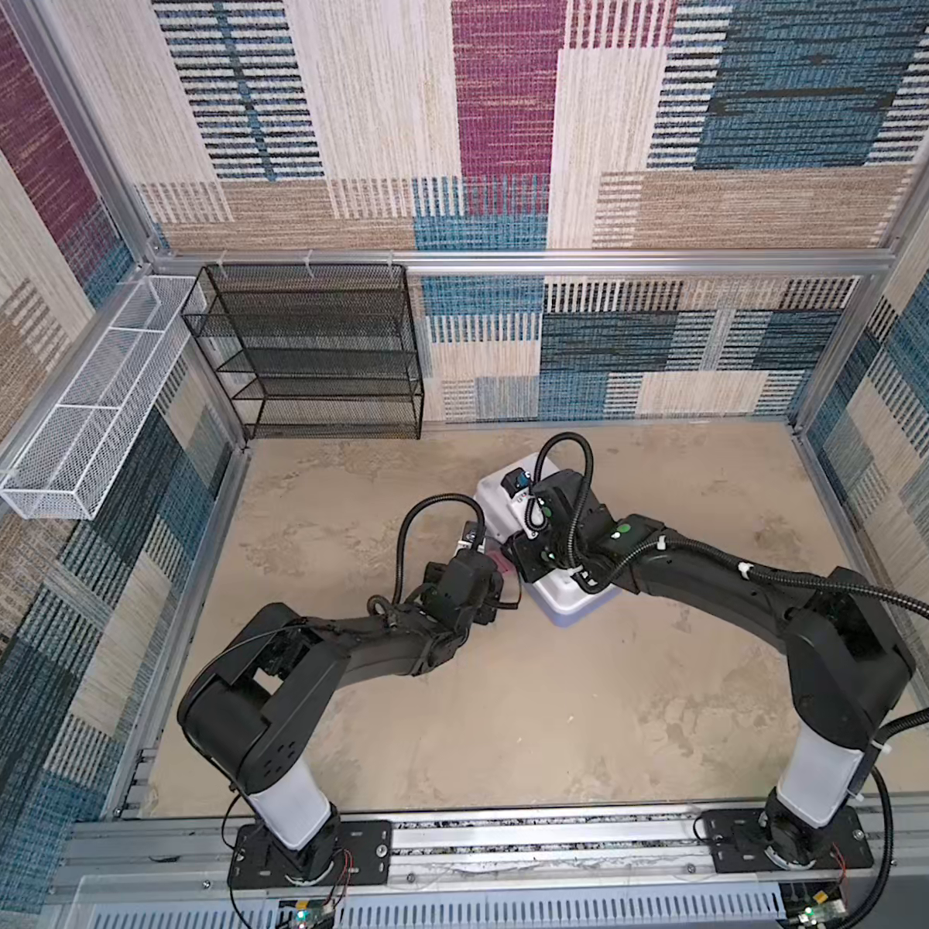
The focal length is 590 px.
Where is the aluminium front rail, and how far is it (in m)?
(551, 853), 0.764 m
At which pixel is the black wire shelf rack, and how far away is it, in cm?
(303, 351), 112.6 cm
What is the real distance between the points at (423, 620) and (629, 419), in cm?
75.7
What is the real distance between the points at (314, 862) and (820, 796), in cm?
55.0
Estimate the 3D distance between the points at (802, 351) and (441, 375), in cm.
71.1
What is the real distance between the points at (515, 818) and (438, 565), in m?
0.356
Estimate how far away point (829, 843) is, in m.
0.698
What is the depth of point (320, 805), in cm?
63.6
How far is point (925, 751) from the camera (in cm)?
83.8
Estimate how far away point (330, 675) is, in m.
0.482
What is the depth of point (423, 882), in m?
0.733
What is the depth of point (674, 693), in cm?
87.9
